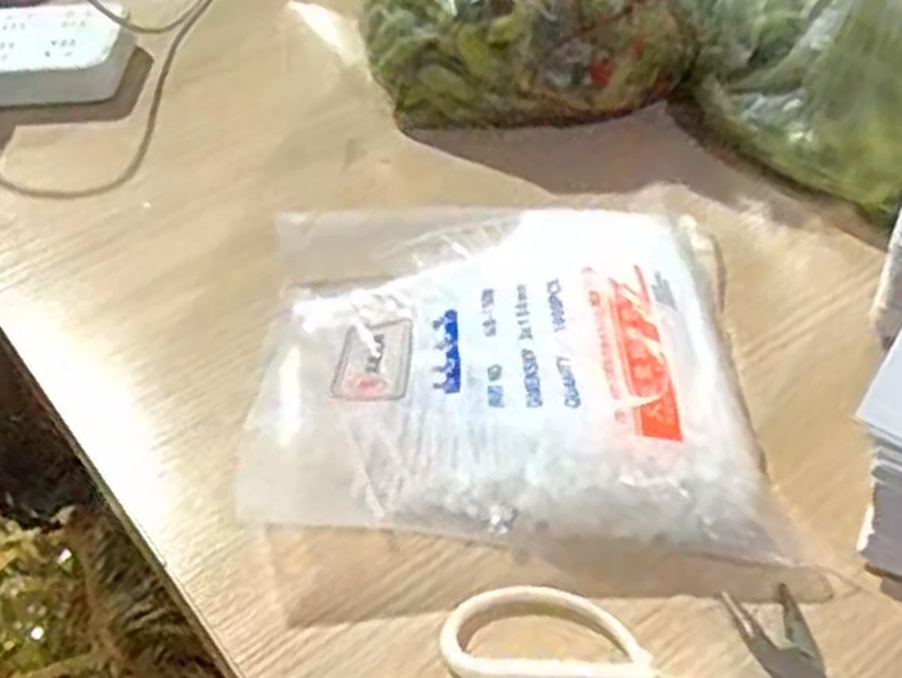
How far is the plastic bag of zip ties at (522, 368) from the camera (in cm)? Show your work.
Edges: (236, 494), (785, 515)
Real size ≈ 23.8 cm
Apparent size = √((785 − 236)² + (515 − 494)²) = 549 px
Focal length ≈ 1040 px
Depth = focal length × real size ÷ apparent size = 1040 × 23.8 ÷ 549 = 45.1 cm
